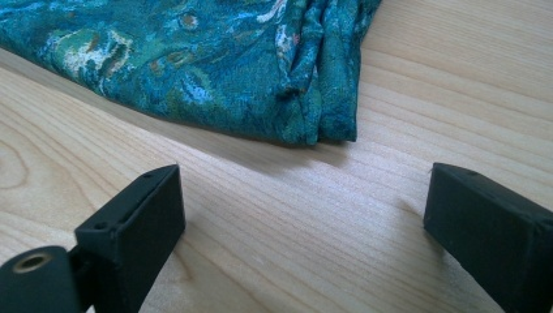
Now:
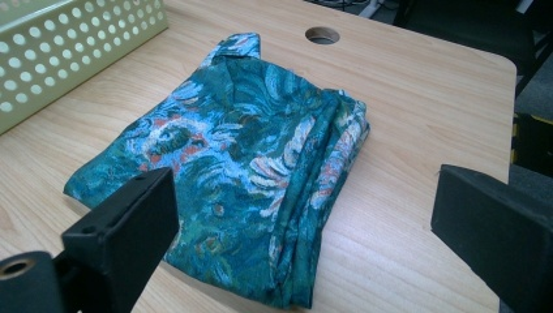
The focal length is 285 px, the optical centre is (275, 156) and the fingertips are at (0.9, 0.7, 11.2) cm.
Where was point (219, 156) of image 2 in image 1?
out of view
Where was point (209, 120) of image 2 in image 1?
out of view
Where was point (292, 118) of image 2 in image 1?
out of view
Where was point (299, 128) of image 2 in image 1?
out of view
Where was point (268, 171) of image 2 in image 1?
out of view
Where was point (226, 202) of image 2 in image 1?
[201, 11]
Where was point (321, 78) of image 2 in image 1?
out of view
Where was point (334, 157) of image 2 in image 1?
out of view
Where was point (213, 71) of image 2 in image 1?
out of view
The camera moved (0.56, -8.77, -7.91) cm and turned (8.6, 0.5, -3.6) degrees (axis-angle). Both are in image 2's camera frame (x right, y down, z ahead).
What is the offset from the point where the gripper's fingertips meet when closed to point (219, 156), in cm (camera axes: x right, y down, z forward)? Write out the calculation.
In image 1: out of view, so can't triangulate
Estimated depth: about 25.2 cm
Right of the camera = (x - centre x) * depth / focal length = (219 - 275) * 25.2 / 285 = -5.0 cm
Down from the camera = (y - centre y) * depth / focal length = (156 - 156) * 25.2 / 285 = 0.0 cm
Offset = (right, down, depth) - fingertips = (-5.0, 0.0, 25.2) - (0.9, 0.7, 11.2) = (-5.9, -0.7, 14.0) cm
If I closed now, would that point be between the fingertips? no
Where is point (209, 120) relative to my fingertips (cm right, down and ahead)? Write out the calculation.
In image 1: out of view, so can't triangulate
Estimated depth: about 26.9 cm
Right of the camera = (x - centre x) * depth / focal length = (209 - 275) * 26.9 / 285 = -6.2 cm
Down from the camera = (y - centre y) * depth / focal length = (120 - 156) * 26.9 / 285 = -3.4 cm
Offset = (right, down, depth) - fingertips = (-6.2, -3.4, 26.9) - (0.9, 0.7, 11.2) = (-7.1, -4.1, 15.7) cm
If I closed now, would that point be between the fingertips? no
